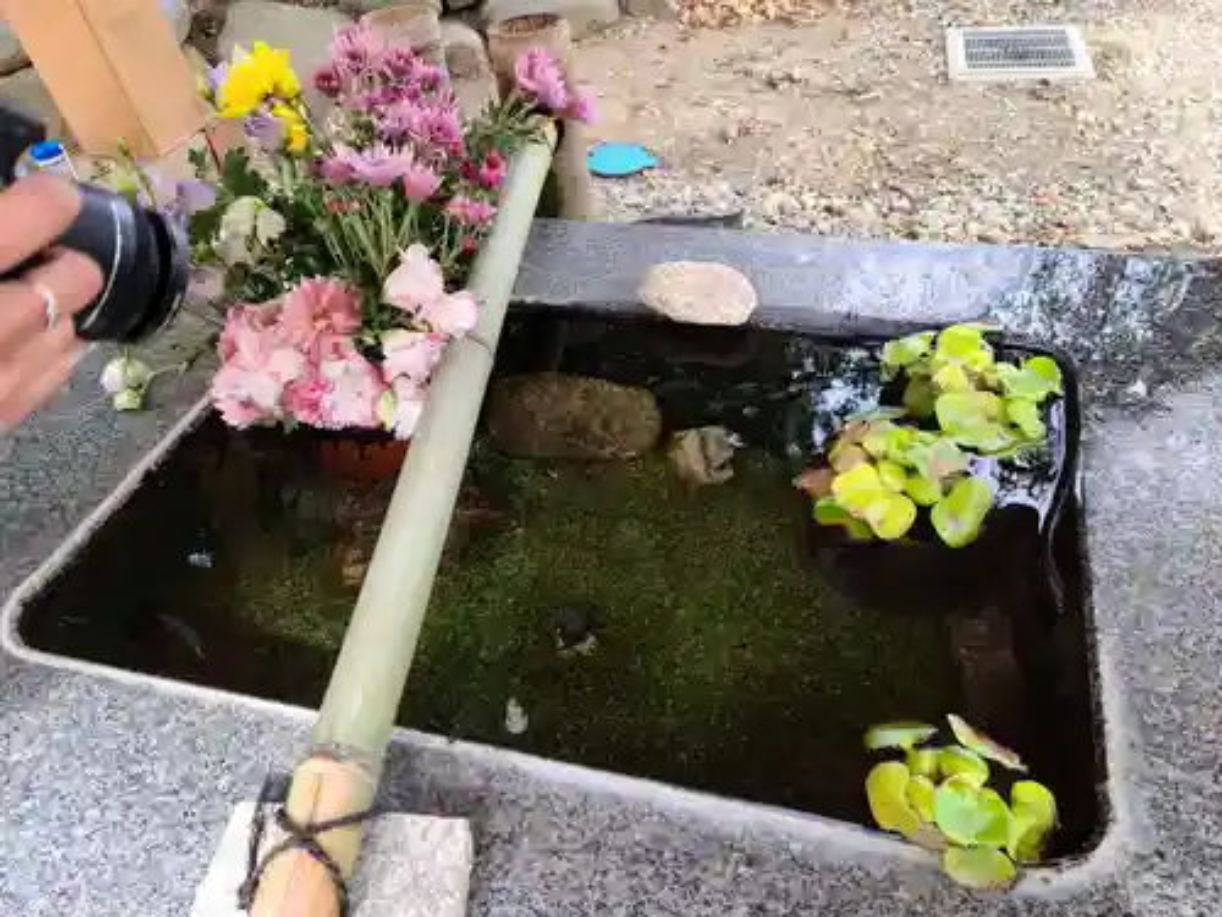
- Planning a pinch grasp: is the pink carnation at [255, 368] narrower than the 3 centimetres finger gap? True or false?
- False
